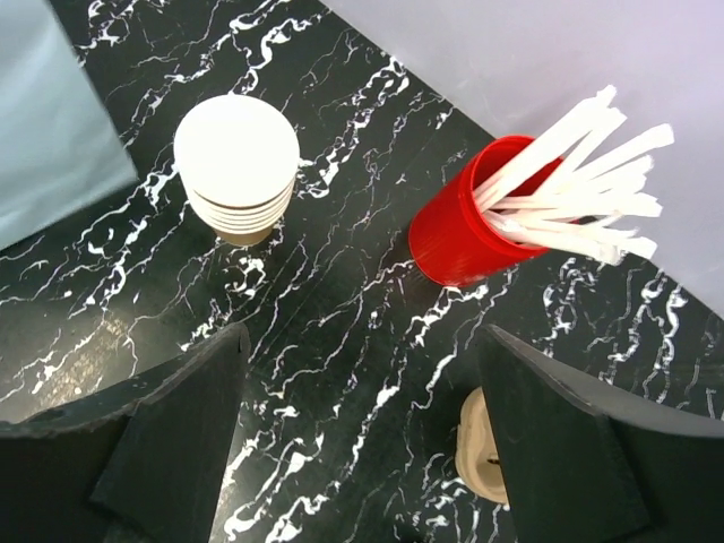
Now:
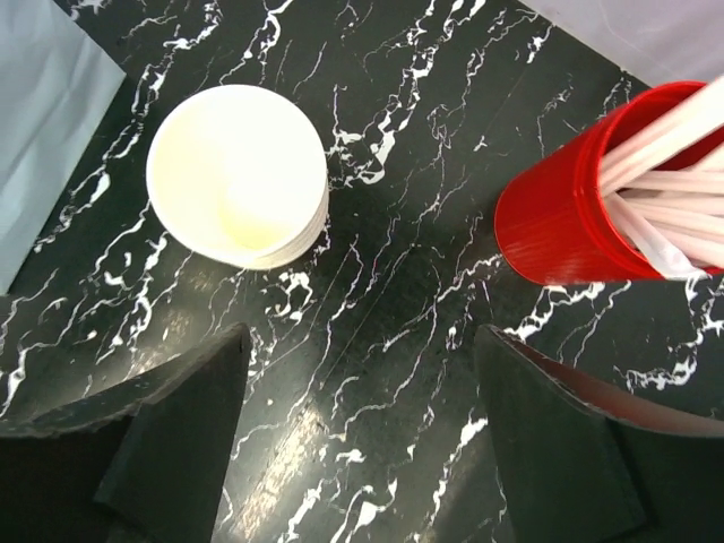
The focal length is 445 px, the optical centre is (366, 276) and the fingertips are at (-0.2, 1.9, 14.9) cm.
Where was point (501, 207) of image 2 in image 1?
[414, 224]
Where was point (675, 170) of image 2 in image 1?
[524, 195]
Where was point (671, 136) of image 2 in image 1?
[517, 169]
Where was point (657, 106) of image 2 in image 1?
[507, 153]
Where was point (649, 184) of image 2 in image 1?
[510, 205]
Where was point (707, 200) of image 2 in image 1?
[544, 212]
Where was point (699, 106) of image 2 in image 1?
[531, 150]
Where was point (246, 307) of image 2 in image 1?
[209, 282]
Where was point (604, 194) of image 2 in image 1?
[482, 209]
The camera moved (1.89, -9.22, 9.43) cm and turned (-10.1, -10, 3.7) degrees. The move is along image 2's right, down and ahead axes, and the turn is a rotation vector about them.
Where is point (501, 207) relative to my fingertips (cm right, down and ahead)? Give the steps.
Same point in image 1: (414, 224)
Lens distortion: small
Without the rotation = (414, 224) rotated by (10.1, 10, -3.7) degrees = (492, 133)
Parallax in y = 133 - 207 = -74 px
Pixels from centre = 133 - 276 = -143 px
Depth = (focal length * move down - pixels from centre * move ahead) / parallax = (445 * (-9.22) - (-143) * 9.43) / (-74) = (-4102.9 - (-1348.49)) / (-74) = -2754.41 / (-74) = 37.2 cm
Right of the camera = (x - centre x) * depth / focal length = (501 - 366) * 37.2 / 445 = 11.3 cm
Down from the camera = (y - centre y) * depth / focal length = (207 - 276) * 37.2 / 445 = -5.8 cm
From the fingertips = (right, down, depth) - fingertips = (11.3, -5.8, 37.2) - (-0.2, 1.9, 14.9) = (11.5, -7.7, 22.3) cm
If I closed now, would that point be between the fingertips? no
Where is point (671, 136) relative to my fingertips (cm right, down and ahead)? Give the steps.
Same point in image 1: (517, 169)
Lens distortion: small
Without the rotation = (517, 169) rotated by (10.1, 10, -3.7) degrees = (613, 54)
Parallax in y = 54 - 136 = -82 px
Pixels from centre = 54 - 276 = -222 px
Depth = (focal length * move down - pixels from centre * move ahead) / parallax = (445 * (-9.22) - (-222) * 9.43) / (-82) = (-4102.9 - (-2093.46)) / (-82) = -2009.44 / (-82) = 24.5 cm
Right of the camera ~ 17.1 cm
Down from the camera ~ -7.8 cm
From the fingertips = (right, down, depth) - fingertips = (17.1, -7.8, 24.5) - (-0.2, 1.9, 14.9) = (17.3, -9.7, 9.6) cm
If I closed now, would that point be between the fingertips? no
